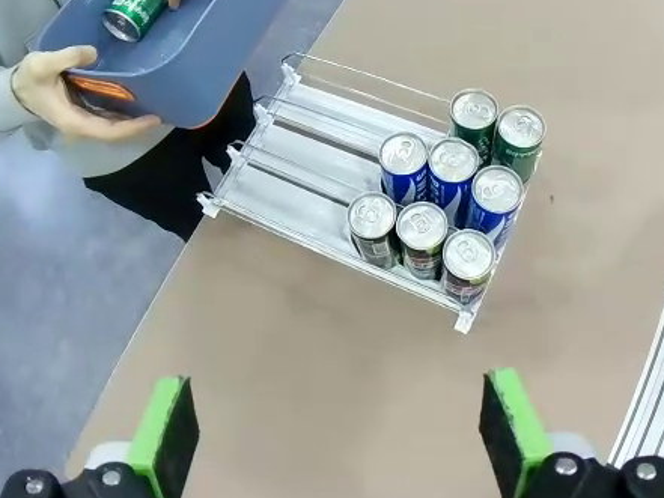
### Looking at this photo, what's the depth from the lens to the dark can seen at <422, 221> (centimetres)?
53.7

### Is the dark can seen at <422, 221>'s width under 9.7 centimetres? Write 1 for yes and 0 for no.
1

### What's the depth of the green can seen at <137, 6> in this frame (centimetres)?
51.9

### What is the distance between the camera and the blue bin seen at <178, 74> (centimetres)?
44.1

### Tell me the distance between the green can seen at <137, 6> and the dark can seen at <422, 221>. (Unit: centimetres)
37.4

